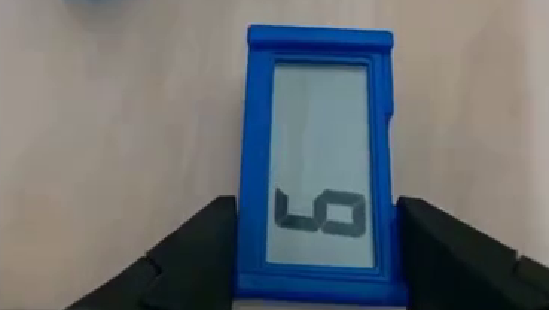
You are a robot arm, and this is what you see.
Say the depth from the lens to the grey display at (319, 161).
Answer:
Looks like 102 millimetres.
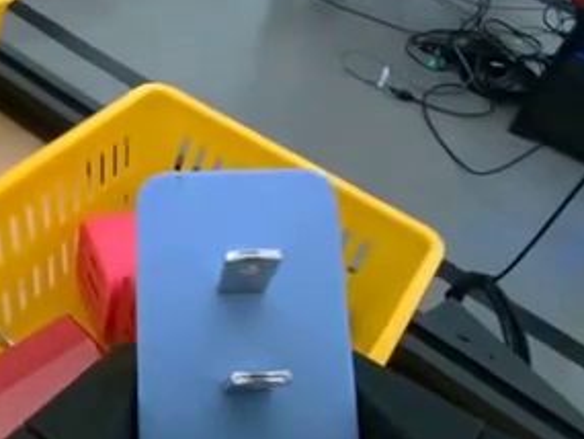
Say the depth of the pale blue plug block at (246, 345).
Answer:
Looks like 86 millimetres.
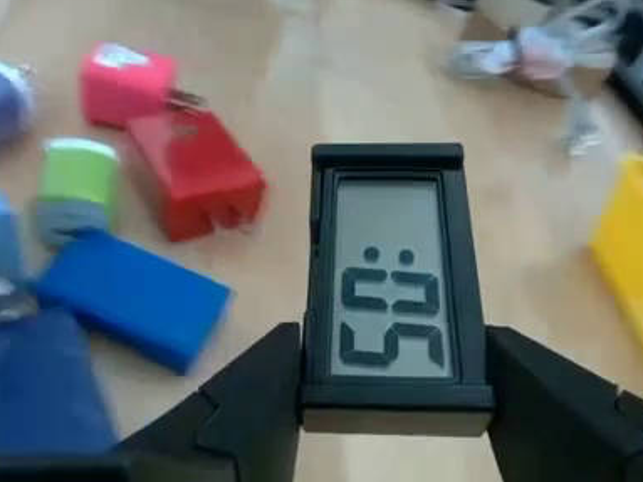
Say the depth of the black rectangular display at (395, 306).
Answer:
Looks like 106 millimetres.
